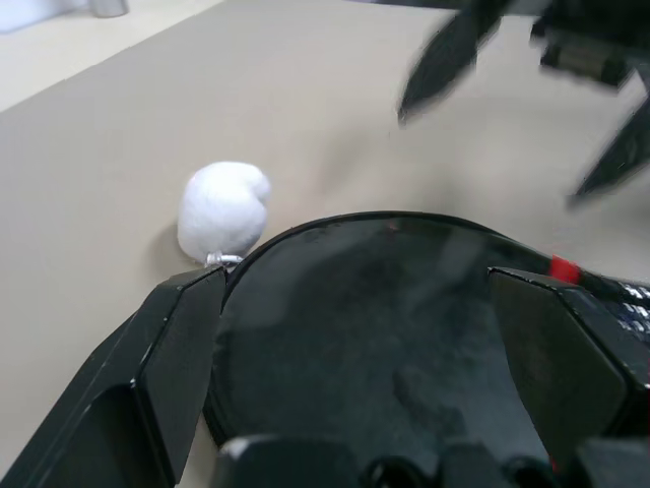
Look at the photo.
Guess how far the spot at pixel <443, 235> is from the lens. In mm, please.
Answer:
234 millimeters.
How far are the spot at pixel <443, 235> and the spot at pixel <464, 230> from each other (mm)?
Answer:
14 millimeters.
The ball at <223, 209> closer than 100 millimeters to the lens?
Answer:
Nope.
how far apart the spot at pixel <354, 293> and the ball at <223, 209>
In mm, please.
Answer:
79 millimeters.
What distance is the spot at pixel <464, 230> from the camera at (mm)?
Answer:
236 millimeters.
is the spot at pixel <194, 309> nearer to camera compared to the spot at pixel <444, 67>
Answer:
Yep.
